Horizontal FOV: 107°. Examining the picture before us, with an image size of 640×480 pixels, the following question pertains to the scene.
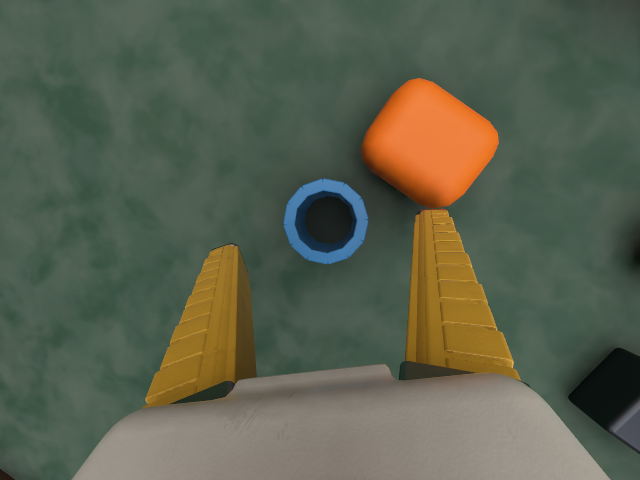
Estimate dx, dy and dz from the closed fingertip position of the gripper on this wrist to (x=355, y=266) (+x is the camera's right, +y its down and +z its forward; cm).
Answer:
(2.6, 2.0, 3.6)

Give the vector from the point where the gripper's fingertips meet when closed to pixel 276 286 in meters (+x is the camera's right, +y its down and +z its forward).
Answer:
(-0.044, 0.038, 0.044)

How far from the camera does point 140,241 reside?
0.218 m

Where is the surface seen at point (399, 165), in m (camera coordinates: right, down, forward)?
(0.051, -0.048, 0.153)

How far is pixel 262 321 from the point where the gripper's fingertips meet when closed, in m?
0.104

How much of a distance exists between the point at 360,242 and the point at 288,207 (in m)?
0.053

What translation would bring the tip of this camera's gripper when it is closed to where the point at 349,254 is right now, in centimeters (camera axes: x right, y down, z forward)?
(1.5, 0.6, -1.0)

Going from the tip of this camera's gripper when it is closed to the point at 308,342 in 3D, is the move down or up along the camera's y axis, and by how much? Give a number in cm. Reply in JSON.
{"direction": "down", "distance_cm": 9.0}

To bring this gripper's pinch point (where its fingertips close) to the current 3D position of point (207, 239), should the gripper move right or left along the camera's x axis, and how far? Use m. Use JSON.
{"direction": "left", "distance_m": 0.106}

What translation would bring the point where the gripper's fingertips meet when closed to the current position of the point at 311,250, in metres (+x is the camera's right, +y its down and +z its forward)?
(-0.010, 0.004, -0.008)

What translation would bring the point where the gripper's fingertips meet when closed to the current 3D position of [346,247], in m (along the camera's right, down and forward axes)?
(0.013, 0.002, -0.010)

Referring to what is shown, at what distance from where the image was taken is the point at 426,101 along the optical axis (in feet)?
0.472

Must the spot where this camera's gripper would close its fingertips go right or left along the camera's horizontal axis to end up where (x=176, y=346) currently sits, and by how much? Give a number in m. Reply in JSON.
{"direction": "left", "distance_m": 0.053}

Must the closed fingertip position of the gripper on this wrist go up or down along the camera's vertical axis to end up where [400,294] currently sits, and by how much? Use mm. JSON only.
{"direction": "down", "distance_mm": 44}

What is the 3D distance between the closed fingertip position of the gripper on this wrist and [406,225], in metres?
0.075

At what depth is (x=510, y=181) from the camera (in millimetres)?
186

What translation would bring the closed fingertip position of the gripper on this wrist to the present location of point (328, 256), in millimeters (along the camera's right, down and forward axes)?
(1, 8, -9)

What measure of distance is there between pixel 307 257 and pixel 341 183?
54mm

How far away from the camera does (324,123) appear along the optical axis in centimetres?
19.3
